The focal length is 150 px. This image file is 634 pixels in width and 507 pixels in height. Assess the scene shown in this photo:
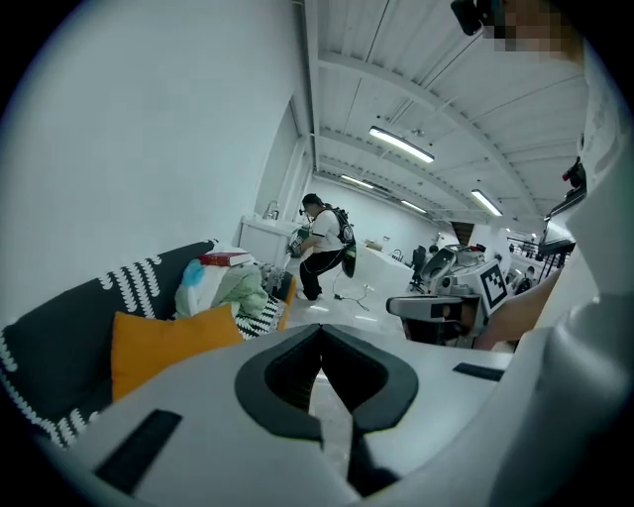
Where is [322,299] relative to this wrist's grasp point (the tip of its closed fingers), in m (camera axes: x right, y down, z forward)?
(0.057, 0.565, 1.796)

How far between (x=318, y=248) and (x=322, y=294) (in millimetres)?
826

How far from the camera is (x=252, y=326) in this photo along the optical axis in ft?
2.255

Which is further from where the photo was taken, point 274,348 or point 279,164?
point 279,164

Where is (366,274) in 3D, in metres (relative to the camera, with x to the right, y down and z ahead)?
(1.050, 0.486, 3.135)

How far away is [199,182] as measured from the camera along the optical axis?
0.672 metres

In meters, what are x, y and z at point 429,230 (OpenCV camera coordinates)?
(3.649, -0.724, 4.205)

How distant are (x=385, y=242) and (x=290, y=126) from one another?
378.5 centimetres

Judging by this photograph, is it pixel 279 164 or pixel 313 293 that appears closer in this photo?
pixel 313 293

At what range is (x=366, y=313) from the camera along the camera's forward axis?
1961mm

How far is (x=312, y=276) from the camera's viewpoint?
5.460ft

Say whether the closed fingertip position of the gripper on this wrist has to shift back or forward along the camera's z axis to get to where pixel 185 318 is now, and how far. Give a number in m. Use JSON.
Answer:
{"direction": "forward", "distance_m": 0.318}

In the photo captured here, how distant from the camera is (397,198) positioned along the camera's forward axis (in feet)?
13.408

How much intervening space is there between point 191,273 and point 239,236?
0.840m

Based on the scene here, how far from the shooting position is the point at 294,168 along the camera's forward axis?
2.771 meters

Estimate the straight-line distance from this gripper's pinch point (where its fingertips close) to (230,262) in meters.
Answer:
0.735

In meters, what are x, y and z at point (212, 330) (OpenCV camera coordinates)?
(-0.370, 0.276, 0.431)

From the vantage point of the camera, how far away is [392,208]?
13.656 feet

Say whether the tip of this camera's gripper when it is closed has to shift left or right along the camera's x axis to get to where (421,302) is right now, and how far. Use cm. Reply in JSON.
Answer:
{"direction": "right", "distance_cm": 12.6}

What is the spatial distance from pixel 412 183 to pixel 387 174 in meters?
0.754

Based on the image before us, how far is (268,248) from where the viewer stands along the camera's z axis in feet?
4.560

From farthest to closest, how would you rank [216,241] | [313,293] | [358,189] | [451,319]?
[358,189] > [313,293] > [216,241] > [451,319]

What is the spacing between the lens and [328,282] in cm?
244.1

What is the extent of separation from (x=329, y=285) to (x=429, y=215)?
4.253 metres

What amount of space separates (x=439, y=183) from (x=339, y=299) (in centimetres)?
346.9

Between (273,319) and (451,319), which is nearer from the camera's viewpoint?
(451,319)

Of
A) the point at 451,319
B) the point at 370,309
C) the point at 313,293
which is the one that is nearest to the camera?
the point at 451,319
